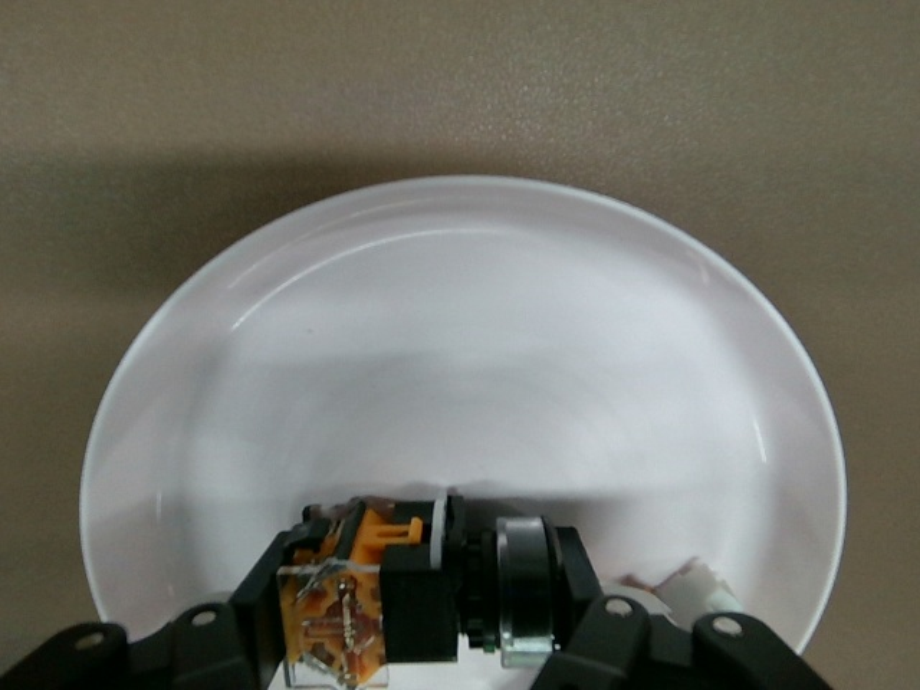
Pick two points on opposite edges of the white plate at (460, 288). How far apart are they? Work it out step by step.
Real size ≈ 16.8 cm
Edge pixels: (101, 403), (833, 416)
Size in the image = √((833 - 101)² + (416 - 403)²) = 732 px
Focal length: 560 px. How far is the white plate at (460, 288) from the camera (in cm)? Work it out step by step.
Depth = focal length · real size / size in the image = 560 · 16.8 / 732 = 12.9 cm
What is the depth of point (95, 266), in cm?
13.2
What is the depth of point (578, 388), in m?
0.140
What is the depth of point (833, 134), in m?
0.128
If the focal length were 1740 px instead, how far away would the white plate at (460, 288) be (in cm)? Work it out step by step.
Depth = focal length · real size / size in the image = 1740 · 16.8 / 732 = 39.9 cm
